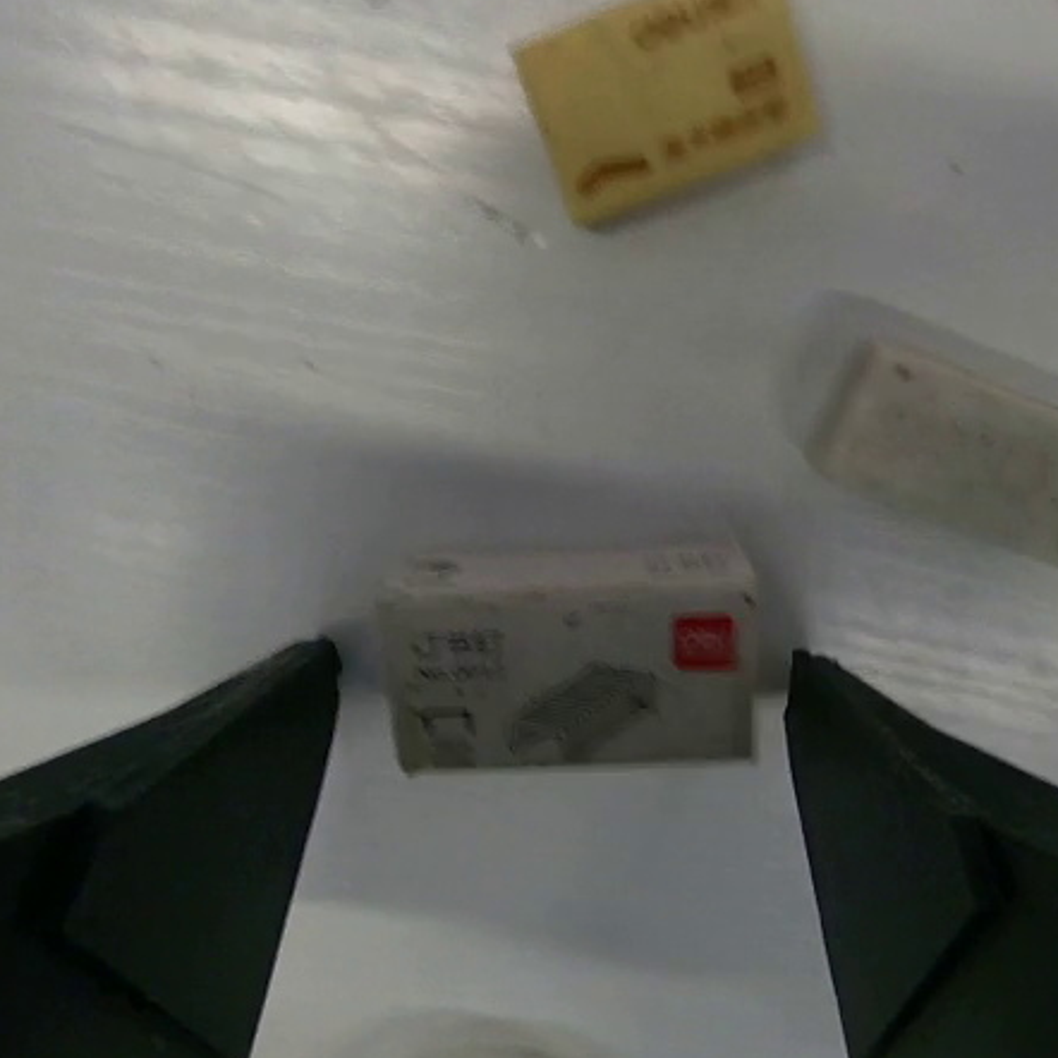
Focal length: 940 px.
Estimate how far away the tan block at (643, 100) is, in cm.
11.0
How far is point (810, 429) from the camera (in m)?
0.137
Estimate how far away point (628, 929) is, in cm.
17.0
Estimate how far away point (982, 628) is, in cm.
14.9
